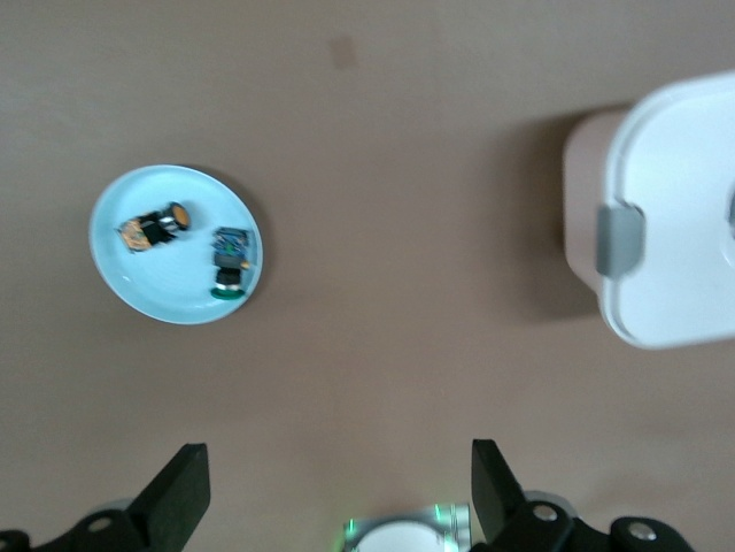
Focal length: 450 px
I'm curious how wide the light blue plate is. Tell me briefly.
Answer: Around 19.2 cm, I'd say.
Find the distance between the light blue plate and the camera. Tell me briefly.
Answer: Depth: 53.2 cm.
